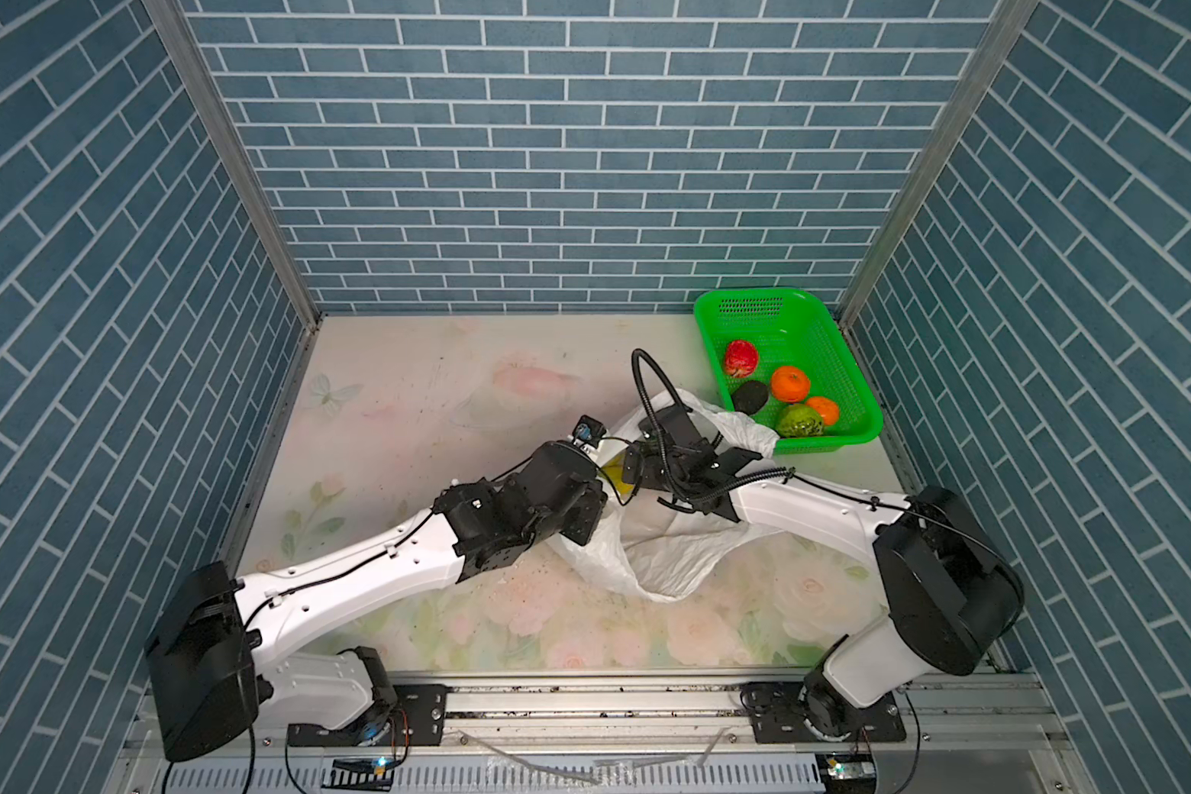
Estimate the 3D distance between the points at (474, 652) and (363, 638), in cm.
16.6
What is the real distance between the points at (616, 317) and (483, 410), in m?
0.368
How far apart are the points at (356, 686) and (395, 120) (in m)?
0.827
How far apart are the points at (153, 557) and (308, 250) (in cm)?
61.9
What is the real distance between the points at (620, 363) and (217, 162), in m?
0.814
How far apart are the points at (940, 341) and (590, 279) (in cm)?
65.7
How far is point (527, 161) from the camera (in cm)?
99.7
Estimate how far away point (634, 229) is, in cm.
111.5
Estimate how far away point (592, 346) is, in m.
1.194
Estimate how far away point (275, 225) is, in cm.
108.8
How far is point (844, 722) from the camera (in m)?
0.660
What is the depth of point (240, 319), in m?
1.009
